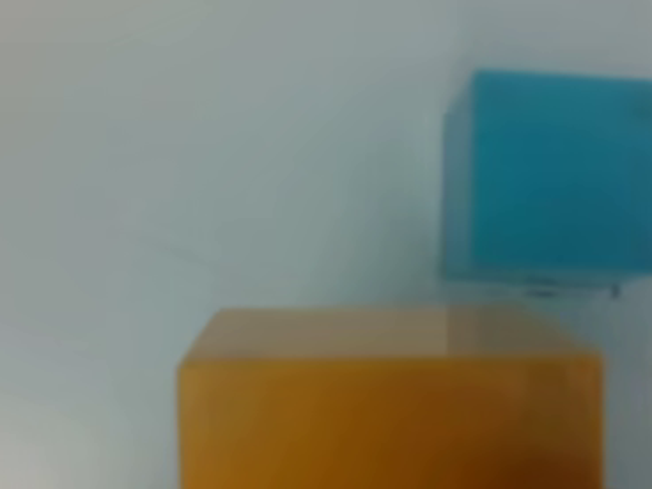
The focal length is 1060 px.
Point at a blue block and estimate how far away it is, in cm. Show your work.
Location: (551, 158)
Edges: (550, 278), (557, 77)
Apparent size = sqrt((557 - 550)^2 + (278 - 77)^2) = 201 px
Physical size: about 4.0 cm
Depth = focal length * physical size / apparent size = 1060 * 4.0 / 201 = 21.1 cm
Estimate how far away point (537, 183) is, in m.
0.210
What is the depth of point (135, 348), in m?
0.240
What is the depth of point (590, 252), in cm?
21.0
